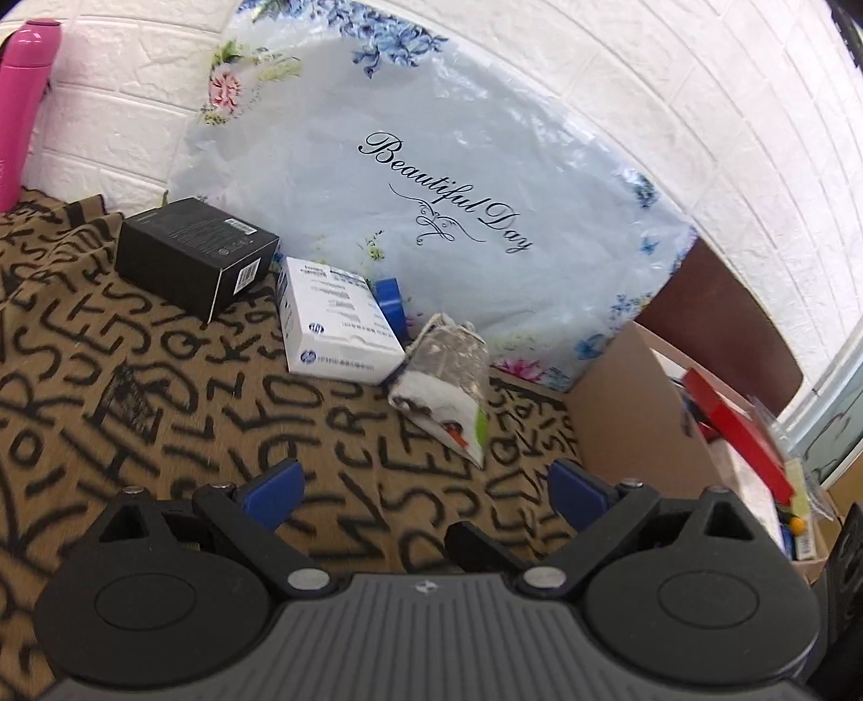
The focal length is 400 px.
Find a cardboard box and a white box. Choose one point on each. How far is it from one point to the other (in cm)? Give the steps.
Cardboard box: pixel (187, 252), depth ≈ 23.0 cm
White box: pixel (337, 332), depth ≈ 25.7 cm
Offset across the image ≈ 11.7 cm
Depth offset = 25.7 − 23.0 = 2.7 cm
Total distance = √(offset across the image² + depth offset²) = √(11.7² + 2.7²) = 12.0 cm
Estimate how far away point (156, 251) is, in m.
0.227
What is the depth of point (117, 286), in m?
0.223
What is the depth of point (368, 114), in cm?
26.9
